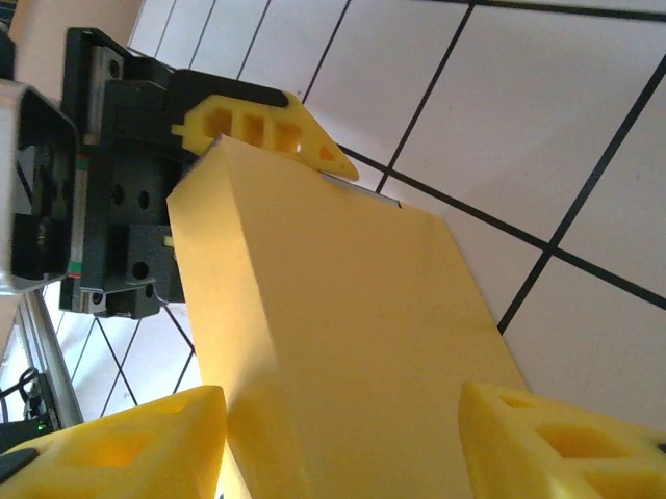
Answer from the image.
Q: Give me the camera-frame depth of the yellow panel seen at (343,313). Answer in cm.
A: 11.4 centimeters
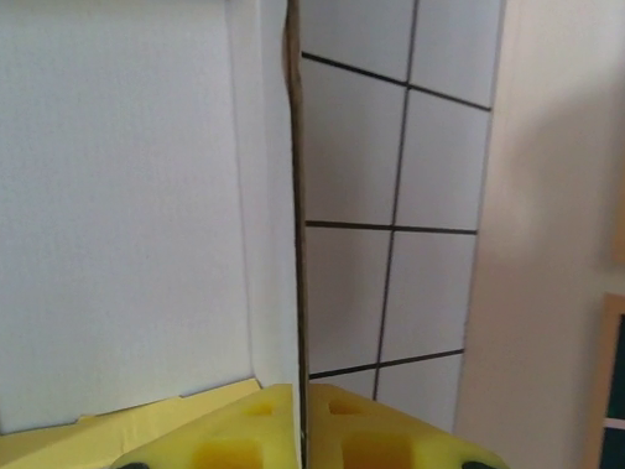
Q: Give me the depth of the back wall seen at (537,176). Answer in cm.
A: 37.0 centimeters
